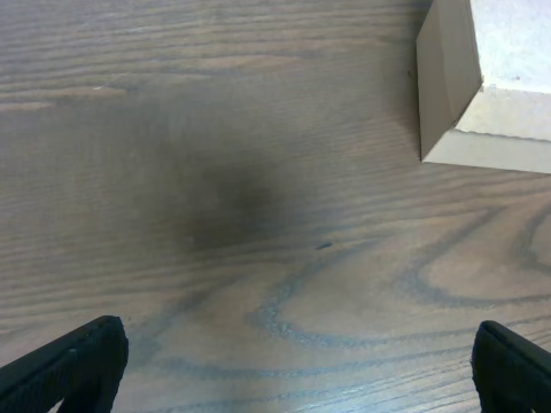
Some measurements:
Guess how far the spot at <342, 306> is from the lens. Use cm. Return JSON.
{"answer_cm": 27}
I want to know how far the spot at <357, 125> is from the camera. Use cm. Return JSON.
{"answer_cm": 32}
Determine the distance from the spot at <357, 125> to the spot at <387, 305>. Use cm. Return JSON.
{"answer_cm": 15}
Estimate how far the spot at <323, 286> lies from the spot at <134, 73> in the physical scene. Use cm. Return JSON.
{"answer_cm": 25}
For the spot at <387, 305> and the spot at <134, 73>, whose distance to the camera is larger? Return JSON.
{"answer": "spot at <134, 73>"}
Tell me how far into the scene the spot at <266, 199> sits, measured from the camera. Use cm. Return JSON.
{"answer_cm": 30}
Tell me how far into the scene the spot at <215, 236> sits, measured from the camera. Use cm. Return JSON.
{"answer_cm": 29}
So how far away from us is the spot at <323, 286> in this picture? Use cm. Return JSON.
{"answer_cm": 27}
